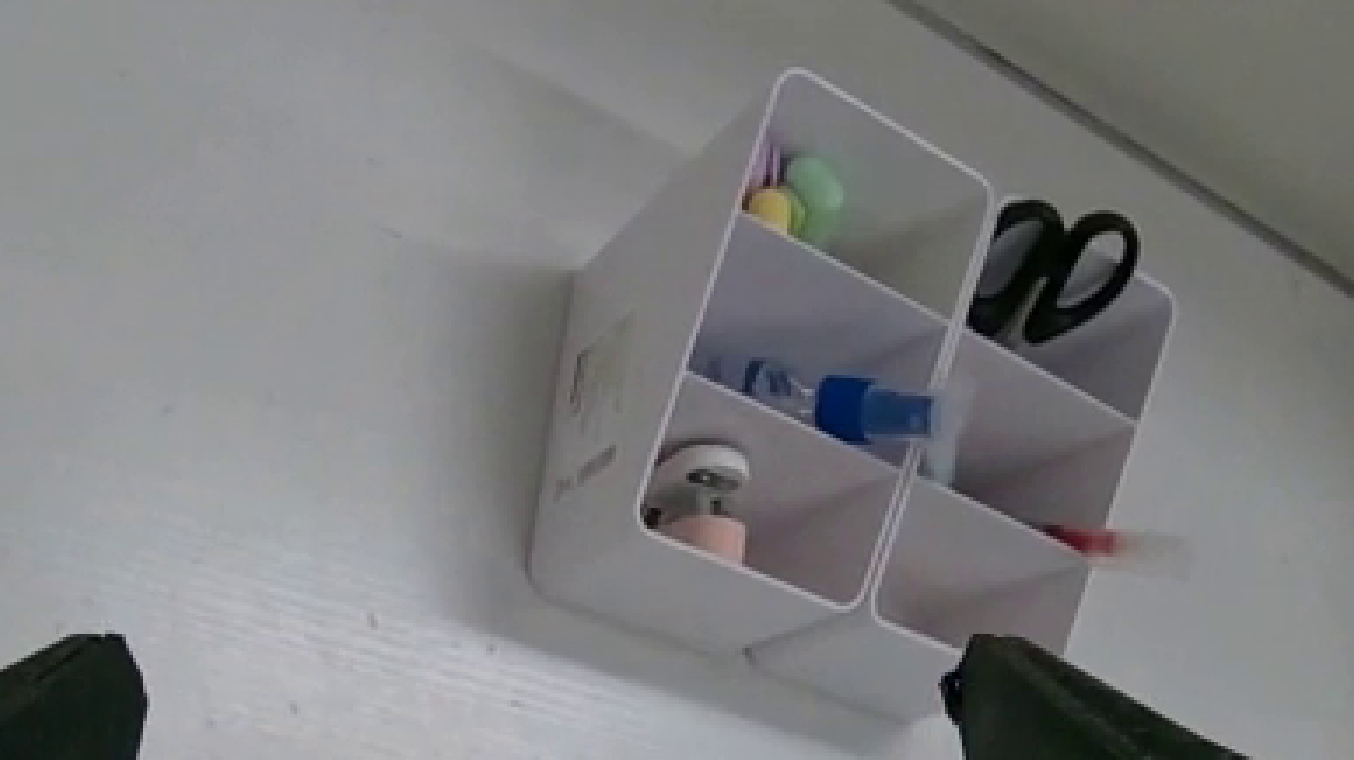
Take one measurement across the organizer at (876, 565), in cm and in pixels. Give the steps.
Actual size ≈ 21.8 cm
Edges: (573, 298), (1118, 488)
Apparent size = √((1118 - 573)² + (488 - 298)²) = 577 px
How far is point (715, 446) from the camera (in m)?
0.461
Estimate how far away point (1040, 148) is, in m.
0.757
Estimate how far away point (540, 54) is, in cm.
57.1
